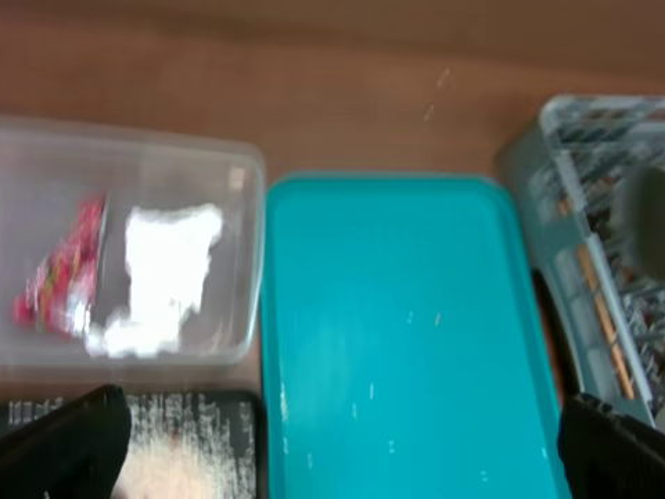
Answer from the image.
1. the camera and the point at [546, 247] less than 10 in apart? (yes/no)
No
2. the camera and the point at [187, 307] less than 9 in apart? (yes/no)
No
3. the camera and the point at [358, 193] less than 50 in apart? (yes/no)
Yes
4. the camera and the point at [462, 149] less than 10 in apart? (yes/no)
No
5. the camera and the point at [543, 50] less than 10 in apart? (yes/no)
No
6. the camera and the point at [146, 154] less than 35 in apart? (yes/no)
Yes
